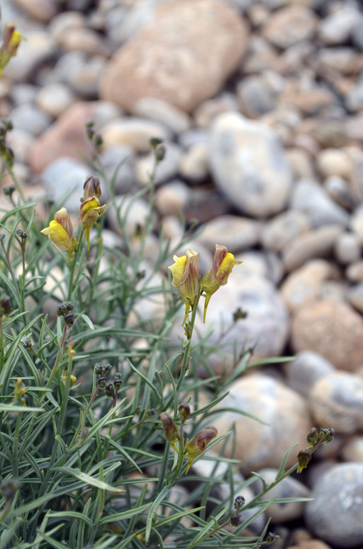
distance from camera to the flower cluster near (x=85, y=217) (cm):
30.1
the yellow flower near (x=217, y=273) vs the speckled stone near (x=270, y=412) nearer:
yellow flower
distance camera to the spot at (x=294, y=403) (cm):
51.3
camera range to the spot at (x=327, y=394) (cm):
50.1
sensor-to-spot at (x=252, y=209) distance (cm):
73.8
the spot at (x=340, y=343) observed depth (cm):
58.2
